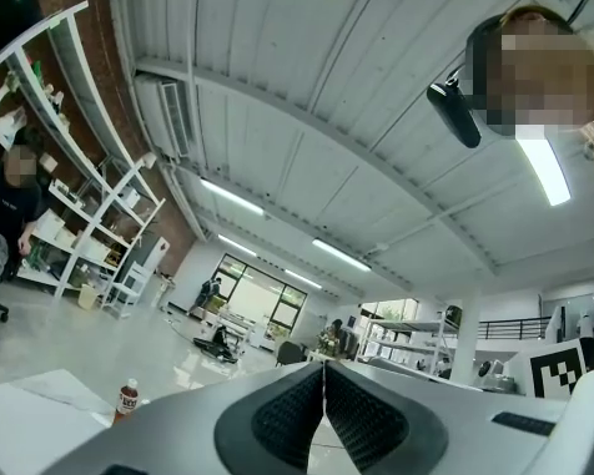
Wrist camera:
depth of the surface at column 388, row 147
174.3 cm or so.
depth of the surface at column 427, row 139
145.4 cm or so.
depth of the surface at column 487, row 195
131.2 cm or so.
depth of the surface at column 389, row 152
177.7 cm or so.
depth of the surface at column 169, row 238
482.6 cm or so.
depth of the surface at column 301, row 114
179.6 cm or so.
